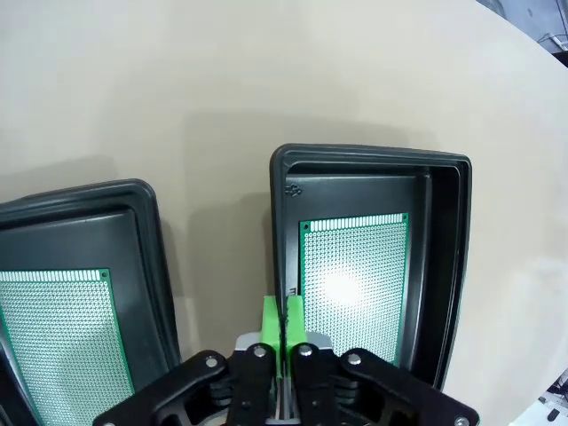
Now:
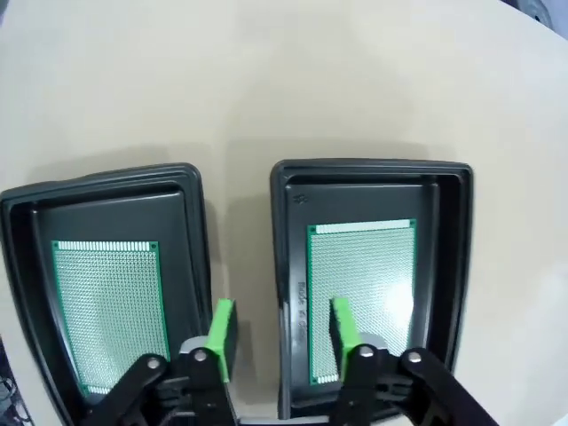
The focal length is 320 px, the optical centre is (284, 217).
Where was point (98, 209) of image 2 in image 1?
[39, 233]
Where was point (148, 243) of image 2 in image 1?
[98, 271]
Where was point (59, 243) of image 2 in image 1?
[0, 274]
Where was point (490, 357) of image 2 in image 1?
[466, 357]
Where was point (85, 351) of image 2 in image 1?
[43, 392]
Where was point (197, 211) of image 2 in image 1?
[153, 236]
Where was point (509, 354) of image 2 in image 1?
[484, 352]
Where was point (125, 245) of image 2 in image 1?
[72, 274]
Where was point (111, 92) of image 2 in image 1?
[49, 94]
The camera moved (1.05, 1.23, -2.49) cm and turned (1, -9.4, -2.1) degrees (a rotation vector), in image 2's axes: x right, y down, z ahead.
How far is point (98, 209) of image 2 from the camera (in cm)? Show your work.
Match in image 1: (39, 233)
Lens distortion: too large to triangulate
Depth by eye ≈ 18.0 cm
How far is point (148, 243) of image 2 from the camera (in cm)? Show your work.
Match in image 1: (98, 271)
Lens distortion: too large to triangulate
Depth by eye ≈ 18.8 cm
